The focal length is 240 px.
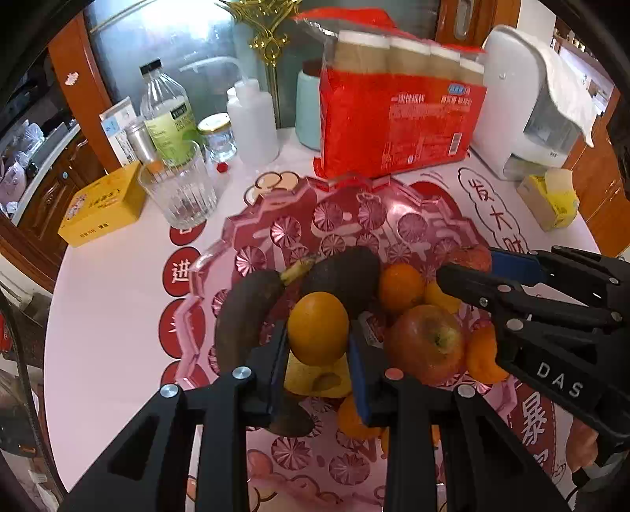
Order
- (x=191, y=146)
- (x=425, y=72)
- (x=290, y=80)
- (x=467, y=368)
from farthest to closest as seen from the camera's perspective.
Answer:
(x=290, y=80), (x=191, y=146), (x=425, y=72), (x=467, y=368)

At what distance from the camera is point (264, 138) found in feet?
0.98

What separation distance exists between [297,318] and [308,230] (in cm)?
12.8

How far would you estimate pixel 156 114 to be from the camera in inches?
8.97

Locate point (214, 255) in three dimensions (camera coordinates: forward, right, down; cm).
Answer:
(18.0, -7.8, -0.9)

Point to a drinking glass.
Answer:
(179, 188)

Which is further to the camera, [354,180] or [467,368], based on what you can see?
[354,180]

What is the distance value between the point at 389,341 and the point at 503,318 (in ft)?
0.35

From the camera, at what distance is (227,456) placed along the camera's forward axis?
0.142 feet

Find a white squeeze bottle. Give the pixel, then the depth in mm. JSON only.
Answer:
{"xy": [254, 122], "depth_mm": 271}

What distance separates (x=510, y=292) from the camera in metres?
0.08

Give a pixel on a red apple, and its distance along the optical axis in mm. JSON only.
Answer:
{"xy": [427, 342], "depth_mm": 148}

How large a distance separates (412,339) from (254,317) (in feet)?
0.36

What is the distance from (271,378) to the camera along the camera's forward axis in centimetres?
7.9

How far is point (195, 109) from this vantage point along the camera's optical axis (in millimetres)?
318

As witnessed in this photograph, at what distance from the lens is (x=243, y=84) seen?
230 millimetres

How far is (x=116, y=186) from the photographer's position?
0.26m

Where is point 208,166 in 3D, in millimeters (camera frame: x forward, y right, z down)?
(329, -164, -157)

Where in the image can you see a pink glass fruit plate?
[346,221]

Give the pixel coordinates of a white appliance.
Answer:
(540, 102)

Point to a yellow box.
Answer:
[104,205]

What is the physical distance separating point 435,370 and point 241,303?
14.5 cm

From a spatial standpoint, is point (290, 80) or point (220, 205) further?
point (290, 80)
